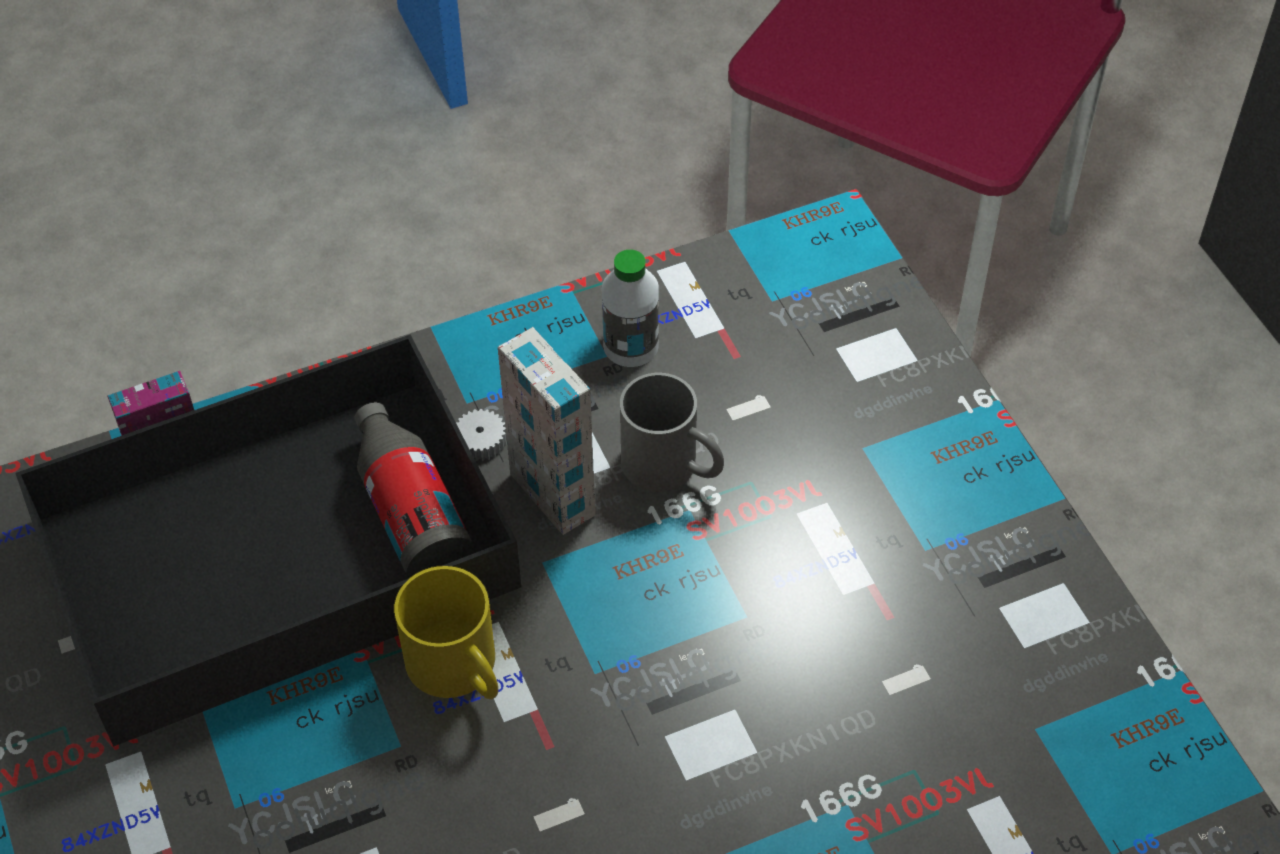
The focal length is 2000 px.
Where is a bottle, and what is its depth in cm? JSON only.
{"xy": [408, 494], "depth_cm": 179.2}
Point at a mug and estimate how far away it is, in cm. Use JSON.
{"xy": [667, 449], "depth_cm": 182.3}
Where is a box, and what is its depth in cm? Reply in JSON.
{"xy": [548, 429], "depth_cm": 173.1}
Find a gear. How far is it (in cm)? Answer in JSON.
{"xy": [483, 433], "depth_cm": 189.6}
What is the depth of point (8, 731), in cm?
172.7
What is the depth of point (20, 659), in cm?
177.0
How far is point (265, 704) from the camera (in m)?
1.741
